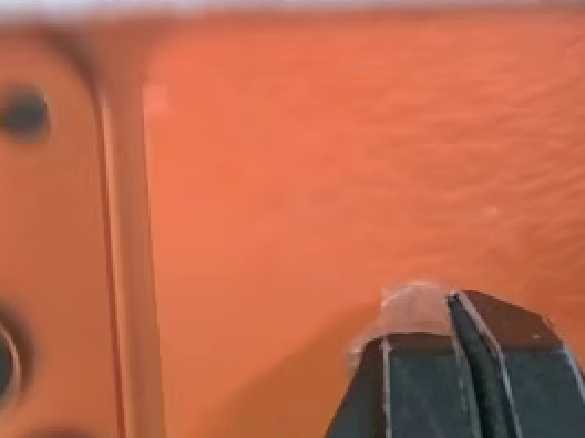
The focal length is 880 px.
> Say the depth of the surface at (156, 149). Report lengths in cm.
10.9 cm
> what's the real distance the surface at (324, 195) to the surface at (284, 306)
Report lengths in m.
0.014 m
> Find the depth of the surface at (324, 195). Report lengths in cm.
10.6 cm
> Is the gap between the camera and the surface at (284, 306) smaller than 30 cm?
yes
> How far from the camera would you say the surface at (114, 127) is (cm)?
11.0 cm
